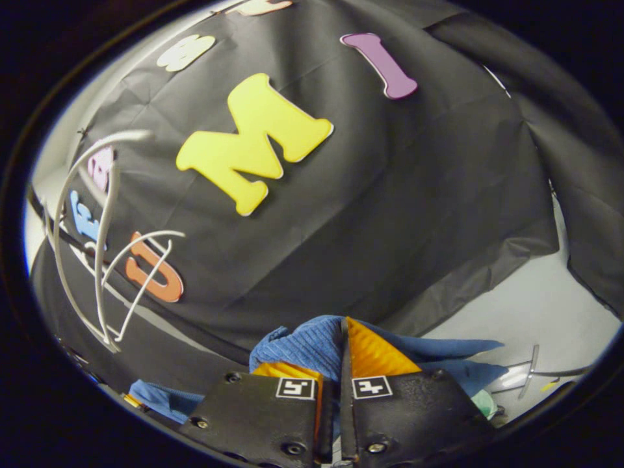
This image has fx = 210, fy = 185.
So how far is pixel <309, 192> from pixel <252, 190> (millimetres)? About 146 millimetres apart.
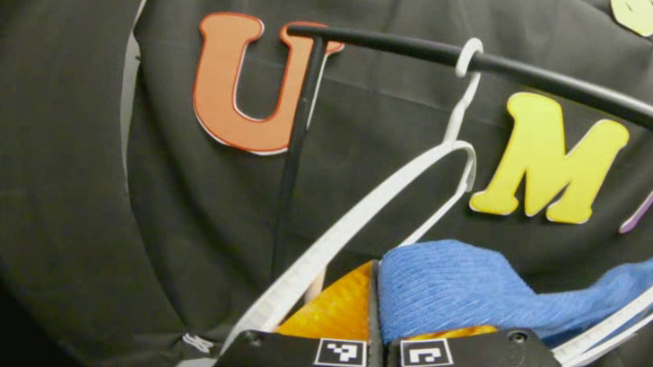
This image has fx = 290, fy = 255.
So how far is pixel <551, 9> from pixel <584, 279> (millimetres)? About 814 millimetres apart.
